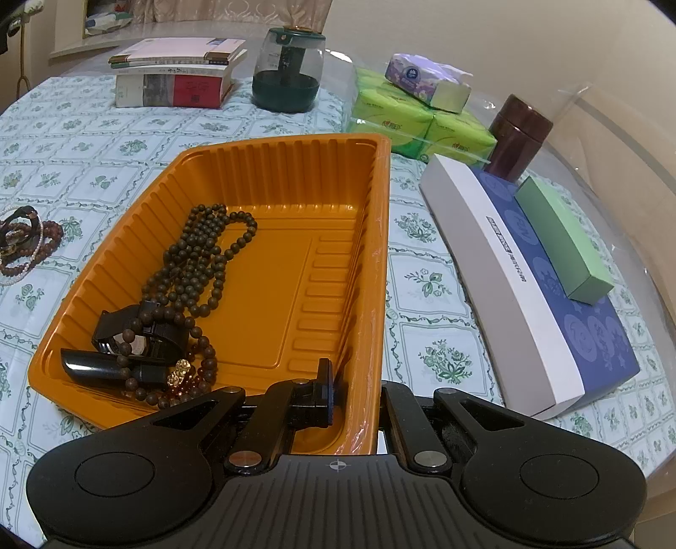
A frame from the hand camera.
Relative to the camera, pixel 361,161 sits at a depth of 25.5 cm.
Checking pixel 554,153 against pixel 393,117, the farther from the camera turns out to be pixel 554,153.
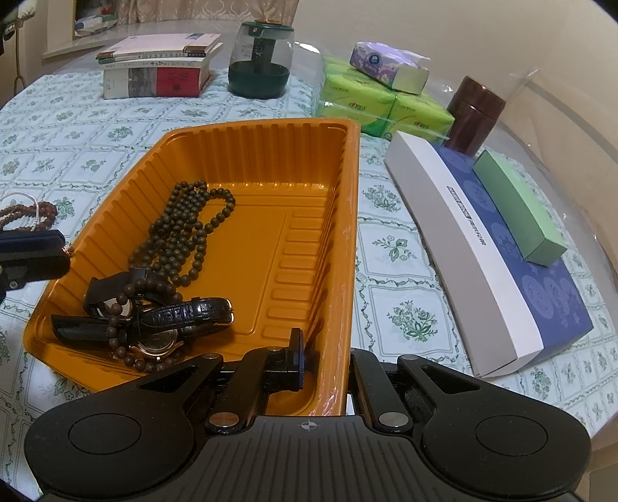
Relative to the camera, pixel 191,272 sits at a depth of 21.1 cm.
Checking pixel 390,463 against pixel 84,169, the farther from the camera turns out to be pixel 84,169.
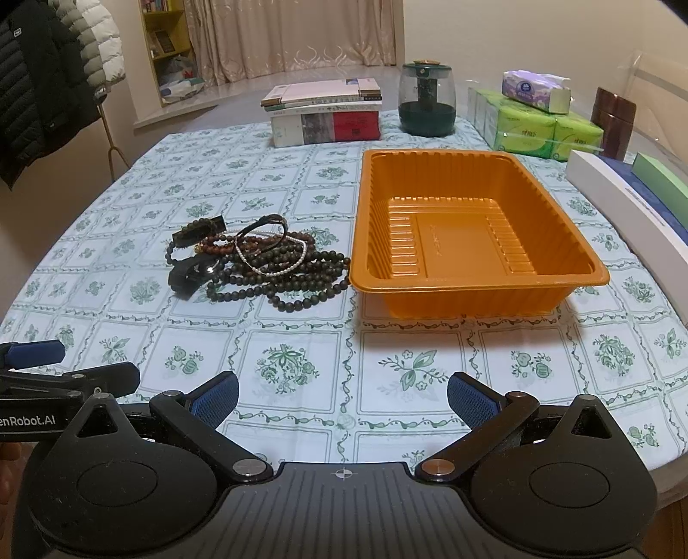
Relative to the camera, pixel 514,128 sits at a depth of 47.9 cm.
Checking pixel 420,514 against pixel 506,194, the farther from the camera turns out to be pixel 506,194.
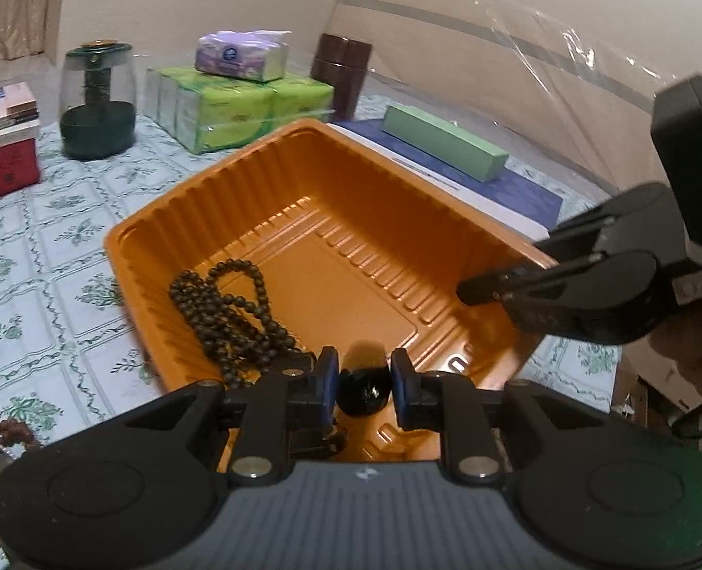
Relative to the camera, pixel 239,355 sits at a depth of 24.7 cm.
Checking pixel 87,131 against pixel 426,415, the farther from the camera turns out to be pixel 87,131.
